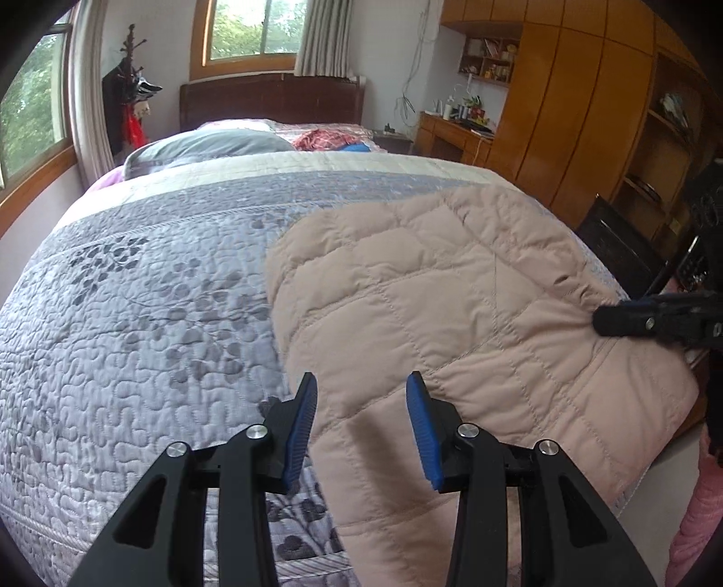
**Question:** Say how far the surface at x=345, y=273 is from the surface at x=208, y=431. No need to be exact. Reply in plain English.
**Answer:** I get 7 in.

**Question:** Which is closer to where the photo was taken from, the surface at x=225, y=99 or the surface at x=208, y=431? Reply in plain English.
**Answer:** The nearer one is the surface at x=208, y=431.

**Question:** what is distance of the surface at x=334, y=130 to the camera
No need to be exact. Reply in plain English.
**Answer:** Roughly 81 in from the viewpoint.

